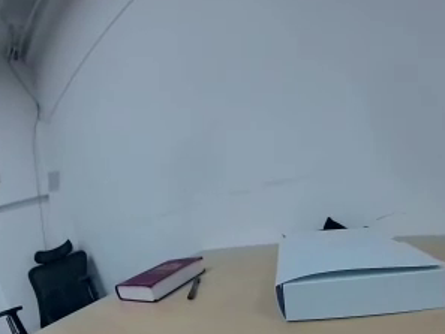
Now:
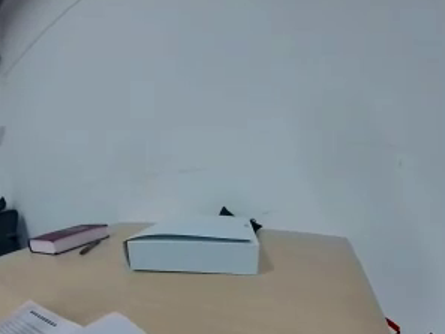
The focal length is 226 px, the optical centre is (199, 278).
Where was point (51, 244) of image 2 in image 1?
[148, 290]
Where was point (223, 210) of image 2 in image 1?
[329, 222]
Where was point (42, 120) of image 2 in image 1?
[97, 158]
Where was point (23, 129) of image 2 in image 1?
[78, 170]
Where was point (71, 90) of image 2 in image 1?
[122, 121]
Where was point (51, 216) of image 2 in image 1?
[124, 254]
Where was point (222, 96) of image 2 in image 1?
[303, 93]
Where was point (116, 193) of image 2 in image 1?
[193, 220]
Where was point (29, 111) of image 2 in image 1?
[81, 151]
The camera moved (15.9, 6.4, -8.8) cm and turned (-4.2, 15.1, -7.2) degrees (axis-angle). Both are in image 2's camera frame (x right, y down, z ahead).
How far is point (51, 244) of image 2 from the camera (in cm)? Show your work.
Same point in image 1: (148, 290)
Lens distortion: too large to triangulate
Depth by eye ≈ 56.8 cm
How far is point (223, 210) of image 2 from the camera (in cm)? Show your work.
Same point in image 1: (329, 222)
Lens distortion: too large to triangulate
Depth by eye ≈ 81.6 cm
